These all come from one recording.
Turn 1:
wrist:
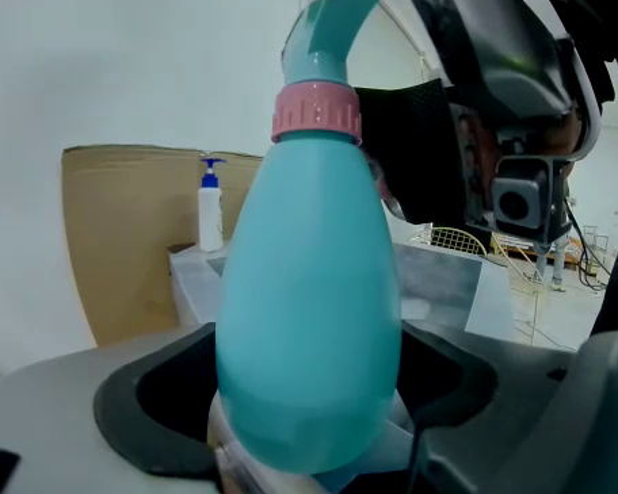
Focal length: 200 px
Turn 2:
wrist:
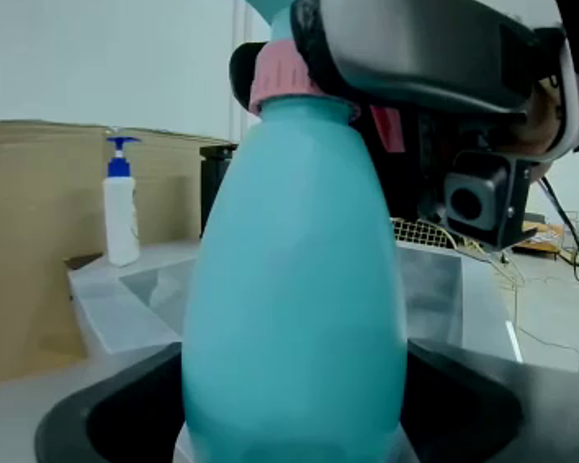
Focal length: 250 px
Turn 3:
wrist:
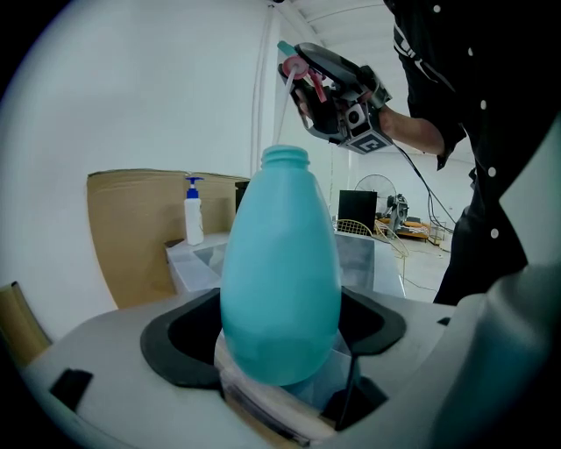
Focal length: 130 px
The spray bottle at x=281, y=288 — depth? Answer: 0.062 m
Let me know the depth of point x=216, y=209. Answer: 0.437 m
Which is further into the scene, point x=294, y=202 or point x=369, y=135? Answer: point x=369, y=135
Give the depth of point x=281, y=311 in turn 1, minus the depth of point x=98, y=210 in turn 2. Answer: -0.277 m
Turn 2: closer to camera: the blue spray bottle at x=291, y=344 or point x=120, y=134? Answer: the blue spray bottle at x=291, y=344
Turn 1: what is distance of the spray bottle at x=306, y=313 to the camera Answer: 0.062 m
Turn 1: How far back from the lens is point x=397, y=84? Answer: 1.227 m
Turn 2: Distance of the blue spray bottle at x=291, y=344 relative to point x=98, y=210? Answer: 0.420 m
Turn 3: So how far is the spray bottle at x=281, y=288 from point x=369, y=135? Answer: 0.211 m
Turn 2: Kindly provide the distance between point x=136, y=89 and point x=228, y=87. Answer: 0.233 m
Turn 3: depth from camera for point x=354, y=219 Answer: 1.326 m
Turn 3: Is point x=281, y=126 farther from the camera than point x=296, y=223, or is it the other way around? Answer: point x=281, y=126
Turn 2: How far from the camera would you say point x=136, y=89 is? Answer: 0.371 m
